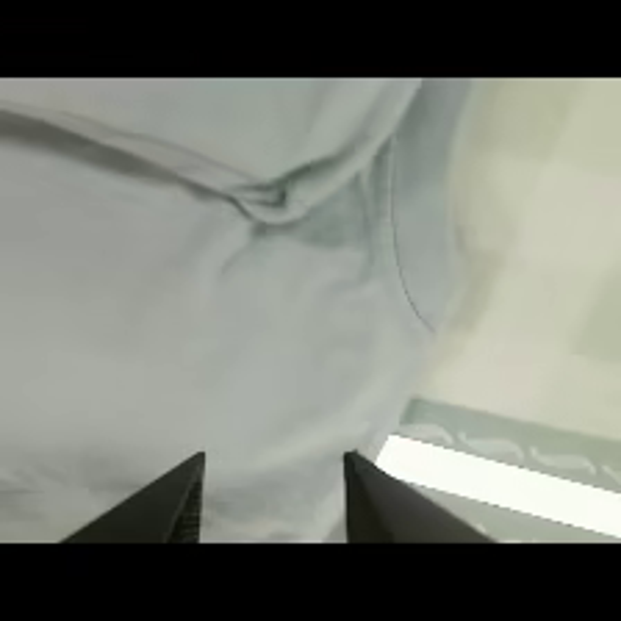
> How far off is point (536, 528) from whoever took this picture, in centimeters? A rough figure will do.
36 centimeters
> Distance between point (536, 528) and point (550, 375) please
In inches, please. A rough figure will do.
4 inches
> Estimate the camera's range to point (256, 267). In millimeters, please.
300 millimeters
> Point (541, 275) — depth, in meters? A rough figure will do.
0.28 meters
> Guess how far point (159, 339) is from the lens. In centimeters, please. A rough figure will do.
33 centimeters
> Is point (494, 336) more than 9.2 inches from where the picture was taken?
yes
